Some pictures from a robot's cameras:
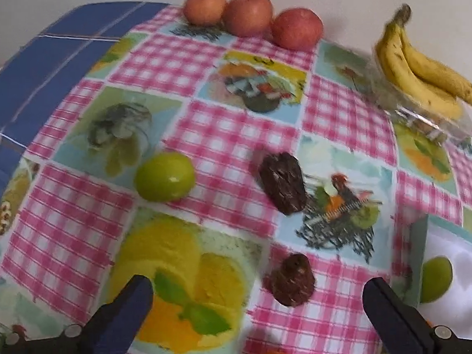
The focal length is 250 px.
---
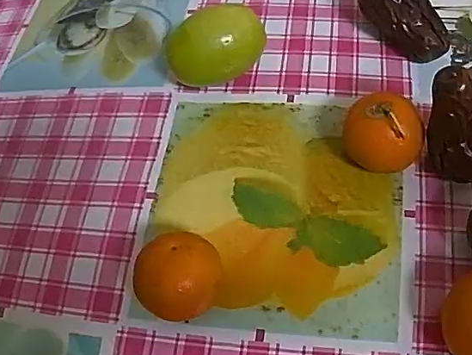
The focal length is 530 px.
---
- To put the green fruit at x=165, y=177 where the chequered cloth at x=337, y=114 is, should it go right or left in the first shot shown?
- Right
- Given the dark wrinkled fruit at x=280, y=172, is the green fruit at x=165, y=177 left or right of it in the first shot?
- Left
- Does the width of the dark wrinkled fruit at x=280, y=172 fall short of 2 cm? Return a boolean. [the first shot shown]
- False
